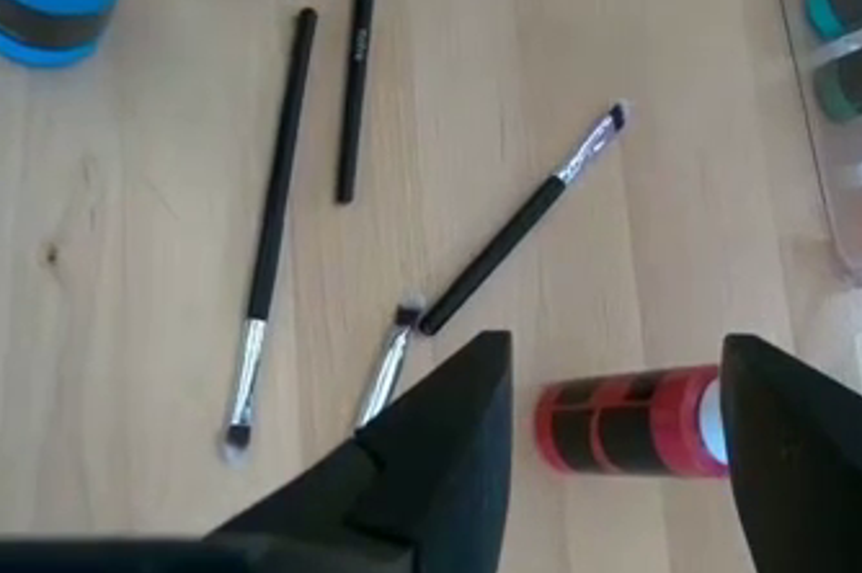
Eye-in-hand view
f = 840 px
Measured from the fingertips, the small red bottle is 6 inches away.
